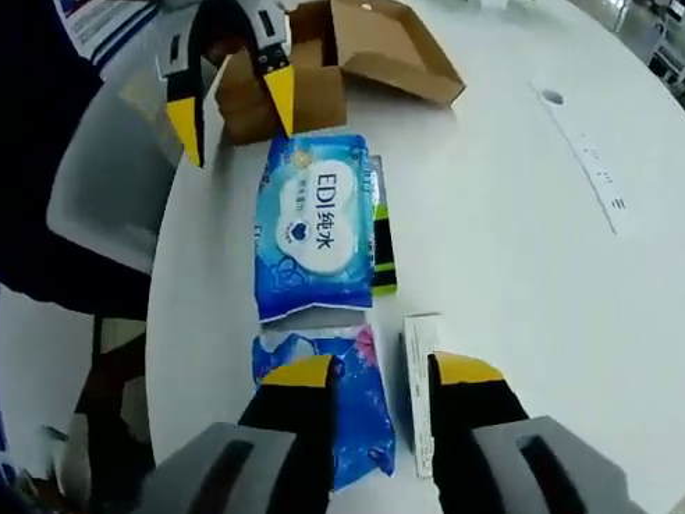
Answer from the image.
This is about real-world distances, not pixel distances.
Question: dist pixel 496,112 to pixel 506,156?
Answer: ~8.7 centimeters

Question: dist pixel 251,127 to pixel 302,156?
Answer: ~11.0 centimeters

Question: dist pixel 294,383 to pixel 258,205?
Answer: ~22.5 centimeters

